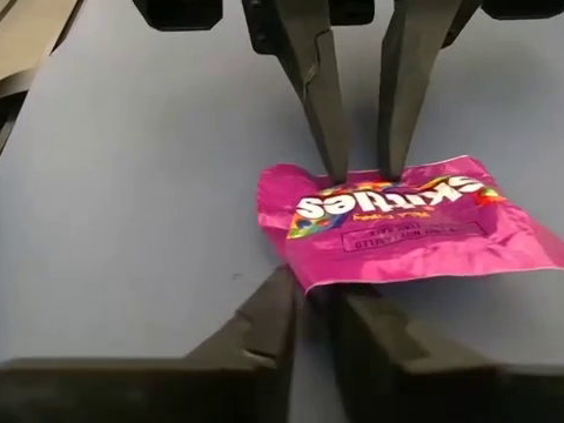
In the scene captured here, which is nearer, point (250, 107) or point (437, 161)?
point (437, 161)

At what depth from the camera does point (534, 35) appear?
18.6 centimetres

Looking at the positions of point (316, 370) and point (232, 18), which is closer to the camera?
point (316, 370)

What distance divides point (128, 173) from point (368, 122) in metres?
0.10

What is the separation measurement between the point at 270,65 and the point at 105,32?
129 mm

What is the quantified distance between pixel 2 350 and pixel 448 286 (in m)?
0.14

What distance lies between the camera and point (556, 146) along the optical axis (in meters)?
0.14

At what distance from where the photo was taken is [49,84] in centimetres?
21.6

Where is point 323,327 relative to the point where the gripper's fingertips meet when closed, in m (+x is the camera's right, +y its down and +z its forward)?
(0.002, 0.014, 0.000)

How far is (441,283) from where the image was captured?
11.3 centimetres

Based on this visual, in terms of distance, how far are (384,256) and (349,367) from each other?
26mm

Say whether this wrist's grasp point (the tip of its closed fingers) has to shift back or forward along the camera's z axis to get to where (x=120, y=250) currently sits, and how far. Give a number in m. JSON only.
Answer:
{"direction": "forward", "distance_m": 0.027}

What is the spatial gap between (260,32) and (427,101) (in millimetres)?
76

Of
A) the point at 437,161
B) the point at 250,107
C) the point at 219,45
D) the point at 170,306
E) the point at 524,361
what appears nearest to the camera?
the point at 524,361

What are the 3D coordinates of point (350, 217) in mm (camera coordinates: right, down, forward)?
(19, 2, 105)

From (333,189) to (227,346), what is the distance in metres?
0.07

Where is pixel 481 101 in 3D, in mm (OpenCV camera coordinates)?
(84, -46, 161)

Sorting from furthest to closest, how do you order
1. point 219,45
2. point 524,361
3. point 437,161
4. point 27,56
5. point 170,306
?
point 27,56 → point 219,45 → point 437,161 → point 170,306 → point 524,361

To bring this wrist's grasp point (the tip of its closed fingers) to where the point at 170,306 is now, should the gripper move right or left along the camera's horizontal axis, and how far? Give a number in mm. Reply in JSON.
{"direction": "left", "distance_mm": 45}

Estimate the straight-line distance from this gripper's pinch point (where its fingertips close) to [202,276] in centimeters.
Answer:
3.9

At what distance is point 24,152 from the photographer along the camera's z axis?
0.18 metres

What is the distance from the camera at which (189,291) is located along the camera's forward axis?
4.81 inches

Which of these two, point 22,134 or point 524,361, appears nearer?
point 524,361

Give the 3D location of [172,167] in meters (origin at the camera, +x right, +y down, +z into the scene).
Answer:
(-0.046, -0.018, 0.160)

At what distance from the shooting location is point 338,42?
0.663 feet

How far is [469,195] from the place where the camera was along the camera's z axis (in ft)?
0.34

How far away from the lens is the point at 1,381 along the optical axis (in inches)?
1.37
